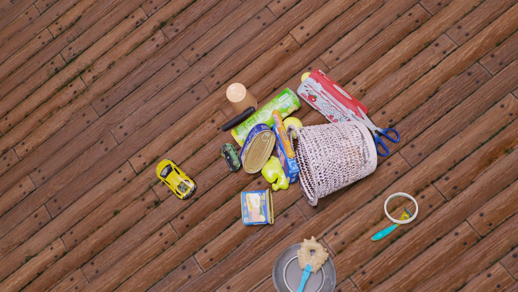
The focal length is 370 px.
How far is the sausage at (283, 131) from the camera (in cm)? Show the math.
Endpoints: (273, 109), (292, 158)
Actual span ≈ 14.4 cm
Span in pixels = √((292 - 273)² + (158 - 109)²) = 53 px
Distance = focal length · actual span / span in pixels = 370 · 14.4 / 53 = 100.5 cm
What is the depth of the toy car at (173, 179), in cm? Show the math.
Endpoints: (159, 162), (192, 195)
Actual span ≈ 14.3 cm
Span in pixels = √((192 - 159)² + (195 - 162)²) = 47 px
Distance = focal length · actual span / span in pixels = 370 · 14.3 / 47 = 112.6 cm
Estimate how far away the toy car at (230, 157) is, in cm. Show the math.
Endpoints: (224, 143), (238, 169)
Actual span ≈ 8.9 cm
Span in pixels = √((238 - 224)² + (169 - 143)²) = 30 px
Distance = focal length · actual span / span in pixels = 370 · 8.9 / 30 = 109.8 cm
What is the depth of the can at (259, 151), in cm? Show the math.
Endpoints: (267, 125), (245, 172)
Actual span ≈ 15.0 cm
Span in pixels = √((267 - 245)² + (172 - 125)²) = 52 px
Distance = focal length · actual span / span in pixels = 370 · 15.0 / 52 = 106.7 cm
